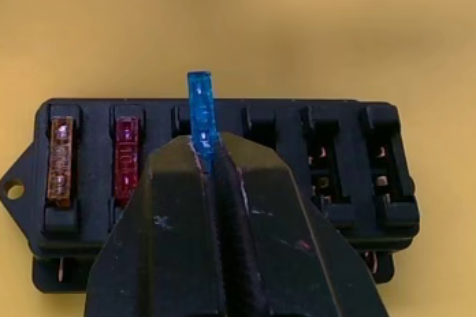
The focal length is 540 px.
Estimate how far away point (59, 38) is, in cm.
16.9
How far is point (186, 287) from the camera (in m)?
0.06
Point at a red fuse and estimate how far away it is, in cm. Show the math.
Position in the image: (58, 193)
Endpoints: (58, 206), (61, 118)
Span in the image = √((61 − 58)² + (206 − 118)²) = 88 px
Real span ≈ 2.1 cm
Distance = focal length × real span / span in the image = 540 × 2.1 / 88 = 12.9 cm
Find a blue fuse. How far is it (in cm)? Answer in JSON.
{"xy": [204, 131], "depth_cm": 9.7}
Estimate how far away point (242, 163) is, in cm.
8.0
